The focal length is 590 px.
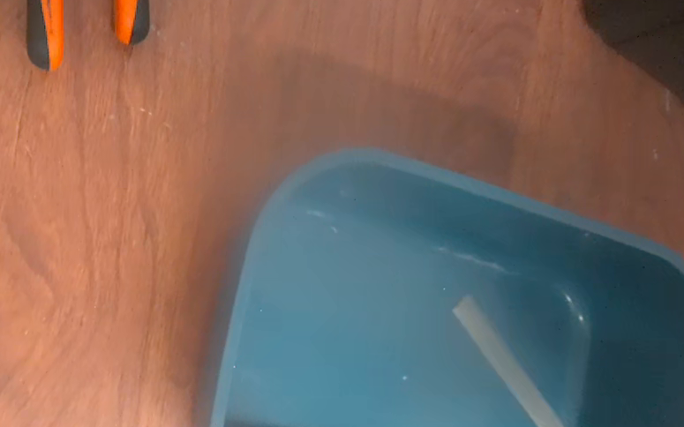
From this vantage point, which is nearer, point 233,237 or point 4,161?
point 4,161

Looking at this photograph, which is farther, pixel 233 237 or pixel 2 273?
pixel 233 237

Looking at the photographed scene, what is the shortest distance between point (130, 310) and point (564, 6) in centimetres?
29.6

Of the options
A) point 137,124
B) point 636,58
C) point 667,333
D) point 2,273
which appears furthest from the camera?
point 636,58

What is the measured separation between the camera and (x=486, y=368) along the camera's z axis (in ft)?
1.14

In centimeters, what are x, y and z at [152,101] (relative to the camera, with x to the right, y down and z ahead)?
(-9.1, -4.9, 27.4)

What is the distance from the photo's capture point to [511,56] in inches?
14.66

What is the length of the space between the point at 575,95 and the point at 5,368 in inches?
13.50

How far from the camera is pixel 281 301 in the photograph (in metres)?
0.29

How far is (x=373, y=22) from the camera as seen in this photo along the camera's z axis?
13.09 inches

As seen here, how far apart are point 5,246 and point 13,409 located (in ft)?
0.23

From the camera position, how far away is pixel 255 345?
0.29m

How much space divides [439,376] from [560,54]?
0.618 feet

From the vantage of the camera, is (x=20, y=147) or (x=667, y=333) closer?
(x=20, y=147)

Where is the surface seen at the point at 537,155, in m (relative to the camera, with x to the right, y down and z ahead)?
(0.106, -0.028, 0.377)

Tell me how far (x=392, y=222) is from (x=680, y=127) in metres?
0.21

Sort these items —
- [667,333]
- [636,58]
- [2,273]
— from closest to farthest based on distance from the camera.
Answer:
[2,273] < [667,333] < [636,58]

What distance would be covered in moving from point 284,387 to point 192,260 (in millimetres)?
76

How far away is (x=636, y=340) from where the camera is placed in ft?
1.15

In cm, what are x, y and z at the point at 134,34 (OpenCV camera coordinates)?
(-9.3, -7.3, 25.9)

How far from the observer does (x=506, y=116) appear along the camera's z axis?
0.37 m

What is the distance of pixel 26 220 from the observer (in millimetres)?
243

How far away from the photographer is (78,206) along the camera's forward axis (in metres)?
0.25
